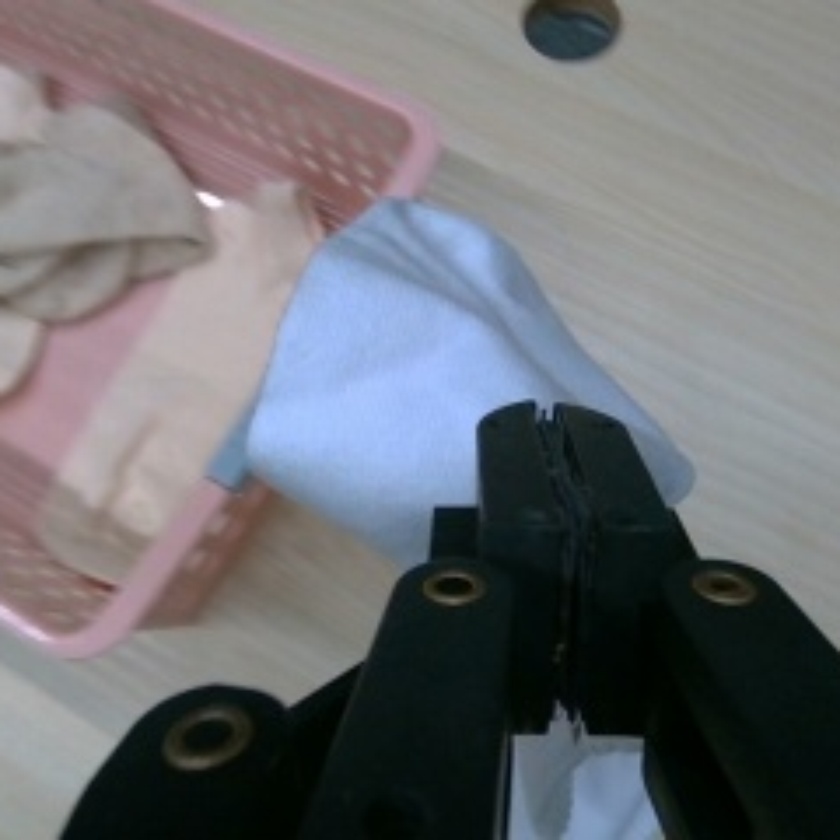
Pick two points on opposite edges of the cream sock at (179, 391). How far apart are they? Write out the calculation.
Physical size ≈ 17.5 cm
Edge pixels: (76, 564), (301, 189)
Size in the image = √((301 − 76)² + (564 − 189)²) = 437 px
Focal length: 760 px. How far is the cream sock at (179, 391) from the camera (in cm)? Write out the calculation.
Depth = focal length × physical size / size in the image = 760 × 17.5 / 437 = 30.4 cm
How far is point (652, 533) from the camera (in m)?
0.077
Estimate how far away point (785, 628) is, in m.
0.066
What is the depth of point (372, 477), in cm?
12.9
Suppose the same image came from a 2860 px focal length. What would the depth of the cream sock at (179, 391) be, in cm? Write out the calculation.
Depth = focal length × physical size / size in the image = 2860 × 17.5 / 437 = 114.5 cm
